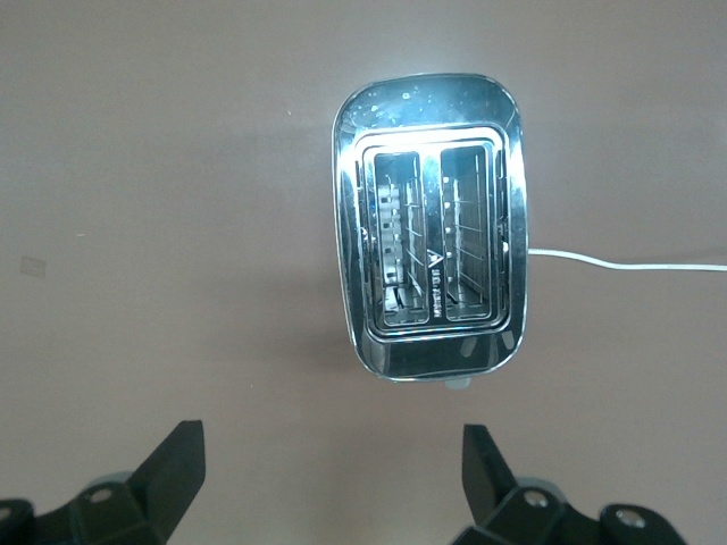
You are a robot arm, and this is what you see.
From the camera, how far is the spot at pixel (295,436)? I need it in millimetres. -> 578mm.
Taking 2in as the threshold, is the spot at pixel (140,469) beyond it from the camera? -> Yep.
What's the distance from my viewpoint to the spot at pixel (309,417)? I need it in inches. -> Looks like 22.6in.
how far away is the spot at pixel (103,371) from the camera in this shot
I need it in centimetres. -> It's 55.8cm away.
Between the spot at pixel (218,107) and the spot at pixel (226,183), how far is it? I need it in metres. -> I get 0.087m.
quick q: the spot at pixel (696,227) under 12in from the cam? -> Nope.
